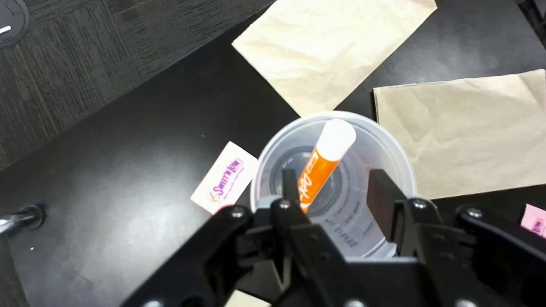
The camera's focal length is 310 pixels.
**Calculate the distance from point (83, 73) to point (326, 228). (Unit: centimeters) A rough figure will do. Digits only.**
125

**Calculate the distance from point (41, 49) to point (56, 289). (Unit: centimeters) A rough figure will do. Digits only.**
124

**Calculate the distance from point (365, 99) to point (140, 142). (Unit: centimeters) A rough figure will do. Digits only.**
20

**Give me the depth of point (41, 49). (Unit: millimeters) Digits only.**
1165

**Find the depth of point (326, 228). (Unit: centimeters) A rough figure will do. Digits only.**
25

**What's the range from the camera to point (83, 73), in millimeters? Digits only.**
1173

